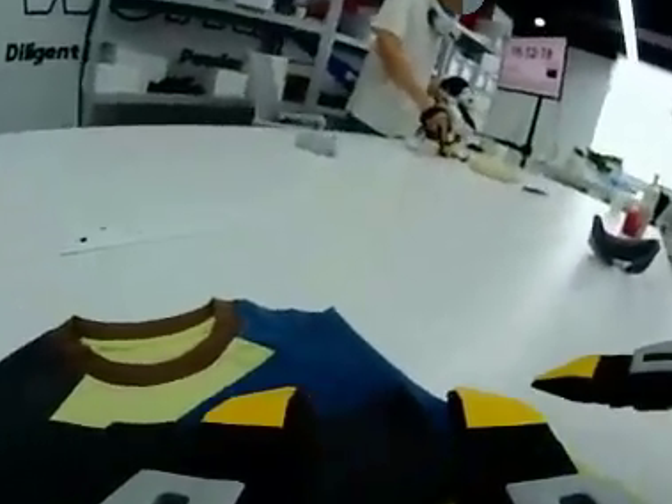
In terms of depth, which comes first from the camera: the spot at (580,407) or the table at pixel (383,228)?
The spot at (580,407) is nearer.
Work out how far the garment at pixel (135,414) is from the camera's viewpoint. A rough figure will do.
It's about 18 cm away.
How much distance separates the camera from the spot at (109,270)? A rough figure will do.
Around 30 cm.
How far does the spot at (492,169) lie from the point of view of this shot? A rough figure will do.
About 123 cm from the camera.
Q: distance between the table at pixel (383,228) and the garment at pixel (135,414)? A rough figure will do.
That's roughly 43 cm.
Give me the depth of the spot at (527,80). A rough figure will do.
Its depth is about 179 cm.
